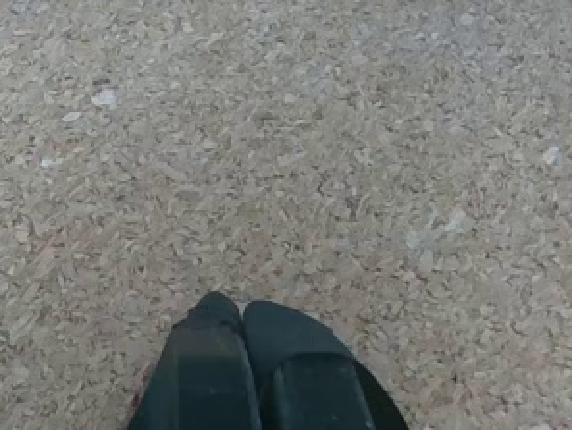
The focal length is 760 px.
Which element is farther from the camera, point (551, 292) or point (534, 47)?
point (534, 47)

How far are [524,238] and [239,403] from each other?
0.227 ft

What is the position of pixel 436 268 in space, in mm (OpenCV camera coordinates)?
(22, 8, 119)

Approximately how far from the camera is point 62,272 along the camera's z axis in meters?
0.106

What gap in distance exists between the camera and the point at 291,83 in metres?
0.138

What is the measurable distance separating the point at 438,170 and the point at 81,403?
7.0 centimetres

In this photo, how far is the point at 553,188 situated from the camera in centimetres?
13.4

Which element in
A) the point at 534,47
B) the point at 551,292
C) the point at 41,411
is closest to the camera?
the point at 41,411

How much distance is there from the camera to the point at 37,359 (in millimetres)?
97

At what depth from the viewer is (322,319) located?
0.359 feet

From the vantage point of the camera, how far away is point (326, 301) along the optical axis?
4.39 inches

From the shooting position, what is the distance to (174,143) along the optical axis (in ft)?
0.409

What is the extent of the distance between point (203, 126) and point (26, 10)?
42 mm

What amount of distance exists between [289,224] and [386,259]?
0.015m

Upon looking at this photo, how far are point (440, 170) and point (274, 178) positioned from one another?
0.028m

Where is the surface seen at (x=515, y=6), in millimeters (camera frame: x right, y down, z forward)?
(45, -42, 163)

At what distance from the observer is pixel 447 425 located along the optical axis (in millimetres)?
103

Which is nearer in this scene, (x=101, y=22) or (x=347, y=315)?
(x=347, y=315)

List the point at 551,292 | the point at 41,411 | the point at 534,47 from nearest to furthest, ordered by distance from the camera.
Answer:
the point at 41,411, the point at 551,292, the point at 534,47

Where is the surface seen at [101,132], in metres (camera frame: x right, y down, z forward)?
(-0.031, -0.014, 0.123)

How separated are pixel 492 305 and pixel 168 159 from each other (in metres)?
0.054

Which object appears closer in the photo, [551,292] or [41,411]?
[41,411]

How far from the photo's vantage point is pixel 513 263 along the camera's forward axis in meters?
0.122
